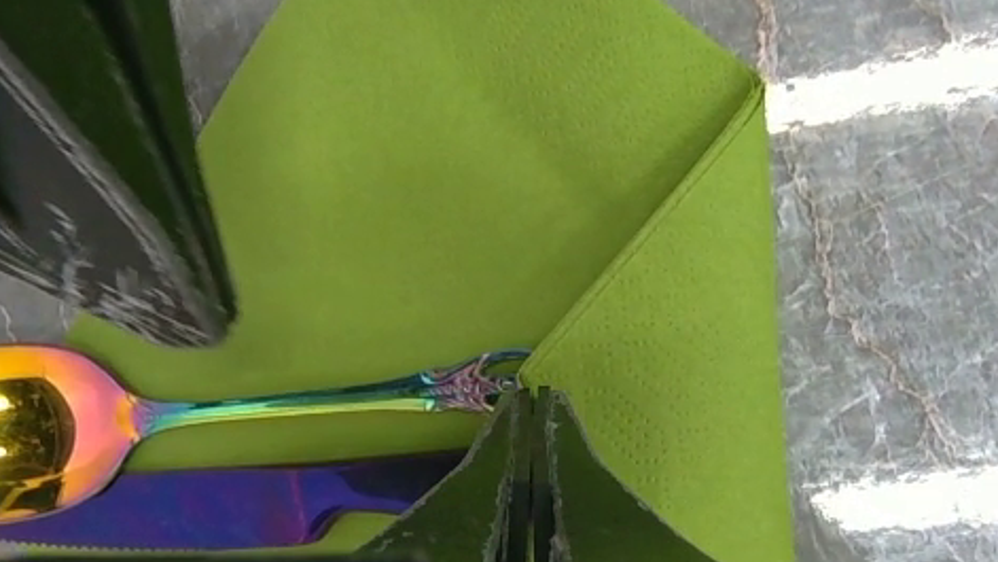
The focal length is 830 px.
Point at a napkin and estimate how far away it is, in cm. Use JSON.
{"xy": [473, 147], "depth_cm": 18.5}
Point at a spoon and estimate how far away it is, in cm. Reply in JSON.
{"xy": [3, 433], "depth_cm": 19.1}
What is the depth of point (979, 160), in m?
0.168
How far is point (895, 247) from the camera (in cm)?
17.1
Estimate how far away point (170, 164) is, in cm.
12.9
